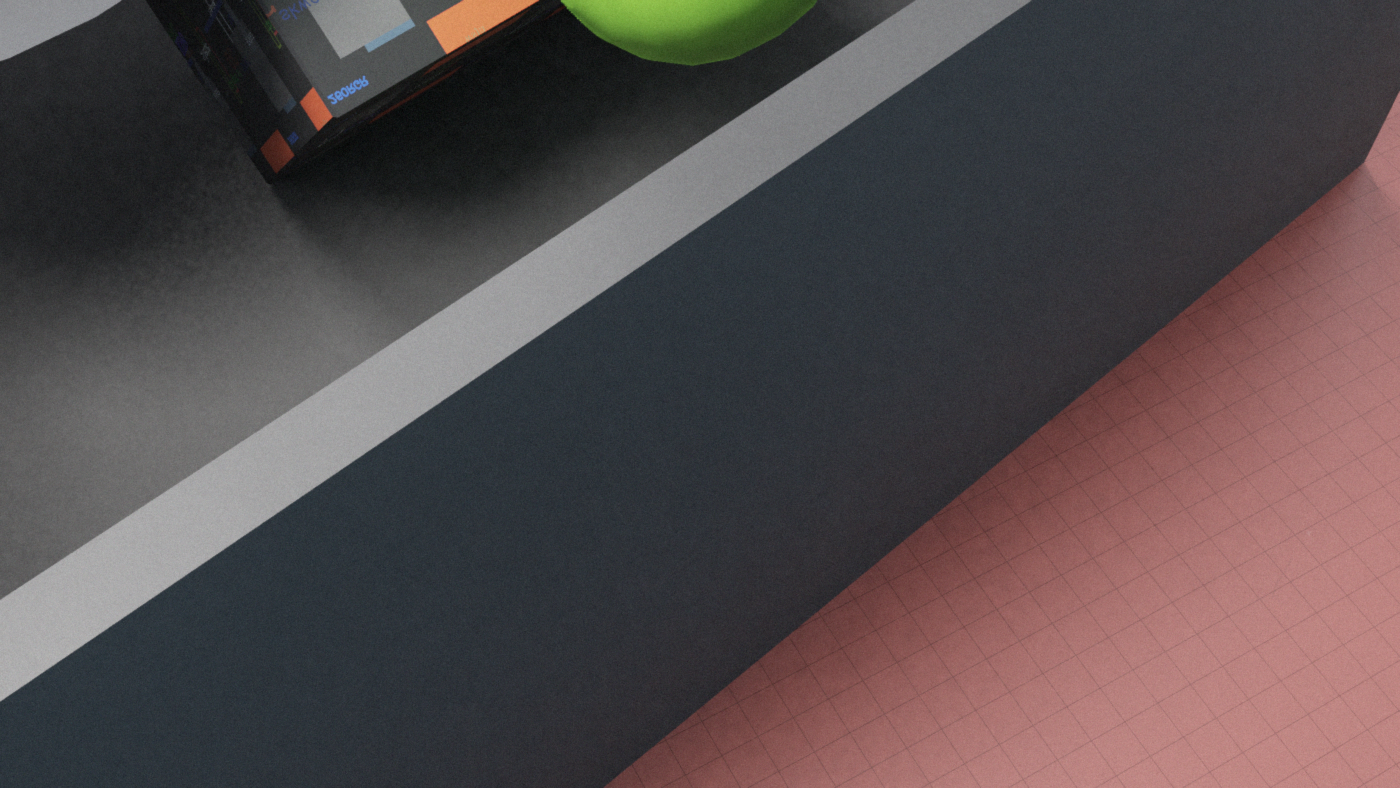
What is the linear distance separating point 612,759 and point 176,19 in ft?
0.748

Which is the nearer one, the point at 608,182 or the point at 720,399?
the point at 720,399

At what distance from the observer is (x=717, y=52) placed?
34.8 centimetres

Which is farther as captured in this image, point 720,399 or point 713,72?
point 713,72

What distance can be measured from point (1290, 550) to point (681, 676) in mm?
155

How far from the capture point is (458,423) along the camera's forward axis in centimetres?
21.3

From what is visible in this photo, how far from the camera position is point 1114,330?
392 millimetres

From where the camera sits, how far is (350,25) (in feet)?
1.183

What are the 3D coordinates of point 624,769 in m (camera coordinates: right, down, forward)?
(-0.017, 0.084, 0.355)

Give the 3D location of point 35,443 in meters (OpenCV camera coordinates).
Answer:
(-0.168, 0.013, 0.402)

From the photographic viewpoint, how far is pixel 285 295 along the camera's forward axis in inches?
16.80

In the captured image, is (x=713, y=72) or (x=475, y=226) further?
(x=713, y=72)

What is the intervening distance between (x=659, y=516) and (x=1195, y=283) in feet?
0.653

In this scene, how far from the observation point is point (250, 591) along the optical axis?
20.5 cm

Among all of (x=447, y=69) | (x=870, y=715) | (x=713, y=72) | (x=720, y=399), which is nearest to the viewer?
(x=720, y=399)

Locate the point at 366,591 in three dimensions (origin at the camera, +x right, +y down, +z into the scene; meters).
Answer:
(-0.047, 0.028, 0.226)

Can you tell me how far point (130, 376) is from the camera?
413mm

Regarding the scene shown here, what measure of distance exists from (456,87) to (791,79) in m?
0.099

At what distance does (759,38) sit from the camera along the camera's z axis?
349mm

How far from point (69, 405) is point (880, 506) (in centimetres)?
21.0

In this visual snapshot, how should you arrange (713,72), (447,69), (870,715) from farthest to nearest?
(713,72), (447,69), (870,715)

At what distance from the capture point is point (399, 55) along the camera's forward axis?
1.197 ft

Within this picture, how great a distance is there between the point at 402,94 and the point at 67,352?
0.365 feet
